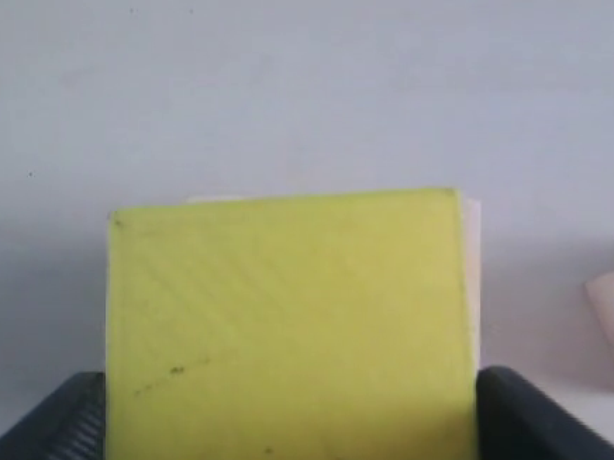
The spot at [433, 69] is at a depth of 262mm.
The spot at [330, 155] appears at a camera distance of 265mm.
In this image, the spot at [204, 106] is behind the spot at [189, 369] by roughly 166mm.
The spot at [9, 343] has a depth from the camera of 279mm.
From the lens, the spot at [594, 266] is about 242mm away.
